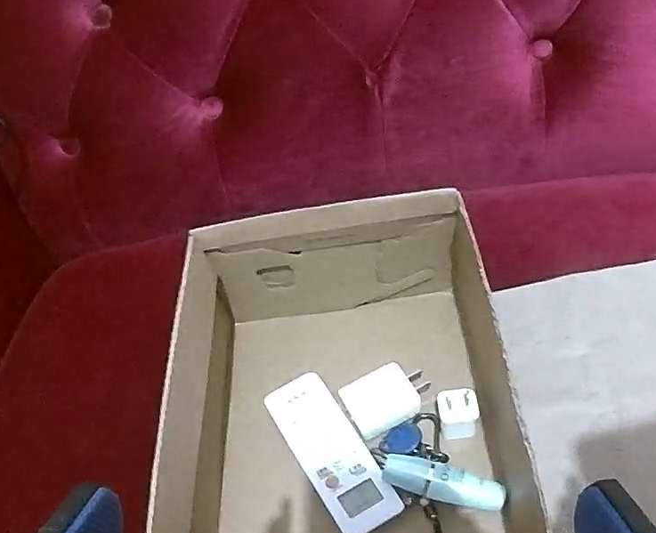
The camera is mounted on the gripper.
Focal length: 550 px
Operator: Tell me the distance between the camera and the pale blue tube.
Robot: 34.1 cm.
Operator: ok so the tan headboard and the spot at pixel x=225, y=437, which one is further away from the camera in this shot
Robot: There isn't a tan headboard in this view.
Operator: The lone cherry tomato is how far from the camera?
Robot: This image doesn't seem to have a lone cherry tomato in it.
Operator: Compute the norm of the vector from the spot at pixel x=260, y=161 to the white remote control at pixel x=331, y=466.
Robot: 35.3 cm.
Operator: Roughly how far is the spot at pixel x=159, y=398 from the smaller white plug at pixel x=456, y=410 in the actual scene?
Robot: 26.3 cm.
